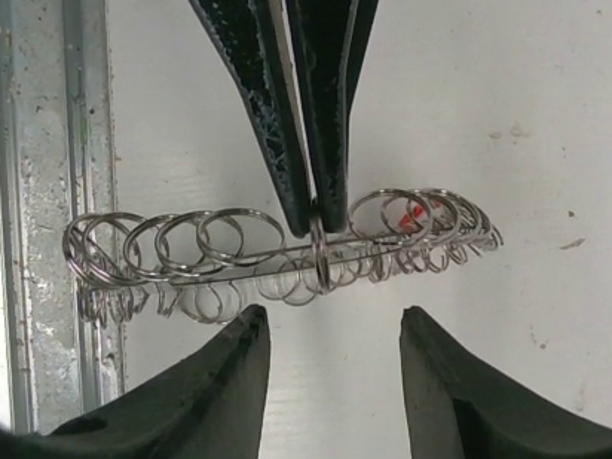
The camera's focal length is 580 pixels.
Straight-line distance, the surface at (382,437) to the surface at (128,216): 165 mm.
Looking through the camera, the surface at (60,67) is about 271 mm away.
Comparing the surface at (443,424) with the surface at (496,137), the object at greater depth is the surface at (496,137).
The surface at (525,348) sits 299 mm from the camera.
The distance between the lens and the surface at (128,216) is 273 mm.
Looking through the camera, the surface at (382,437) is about 288 mm away.
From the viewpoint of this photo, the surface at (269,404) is 280 mm away.
